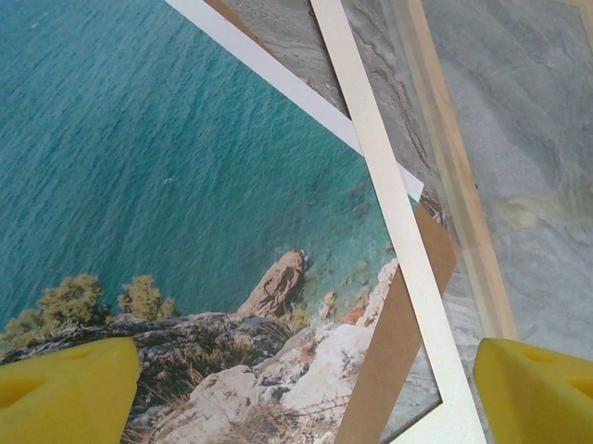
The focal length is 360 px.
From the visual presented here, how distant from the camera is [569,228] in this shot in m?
0.331

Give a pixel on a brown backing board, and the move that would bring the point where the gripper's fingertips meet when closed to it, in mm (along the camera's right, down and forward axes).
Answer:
(398,342), offset (57, 36, 122)

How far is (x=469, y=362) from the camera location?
0.239 m

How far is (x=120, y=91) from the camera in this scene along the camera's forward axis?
168 millimetres

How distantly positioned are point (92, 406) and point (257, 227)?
4.70 inches

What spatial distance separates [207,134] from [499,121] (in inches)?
10.15

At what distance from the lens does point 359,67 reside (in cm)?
24.4

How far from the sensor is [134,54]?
0.572 ft

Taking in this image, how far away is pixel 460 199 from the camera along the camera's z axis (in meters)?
0.262

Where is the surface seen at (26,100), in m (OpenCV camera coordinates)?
(-0.114, -0.051, 0.150)

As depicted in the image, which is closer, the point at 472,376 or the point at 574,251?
the point at 472,376

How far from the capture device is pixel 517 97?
0.333 m

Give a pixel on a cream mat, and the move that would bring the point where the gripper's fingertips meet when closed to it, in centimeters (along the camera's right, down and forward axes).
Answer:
[388, 199], offset (5.5, -5.0, 13.9)

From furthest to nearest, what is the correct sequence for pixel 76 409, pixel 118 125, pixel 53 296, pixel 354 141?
pixel 354 141 > pixel 118 125 > pixel 53 296 > pixel 76 409

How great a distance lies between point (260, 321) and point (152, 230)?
0.067 meters

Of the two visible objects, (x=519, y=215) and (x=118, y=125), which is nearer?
(x=118, y=125)

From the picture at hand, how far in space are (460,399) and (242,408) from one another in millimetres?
146

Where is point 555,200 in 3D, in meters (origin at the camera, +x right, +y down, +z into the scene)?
(0.233, -0.020, 0.329)

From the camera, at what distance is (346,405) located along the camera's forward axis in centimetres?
19.2
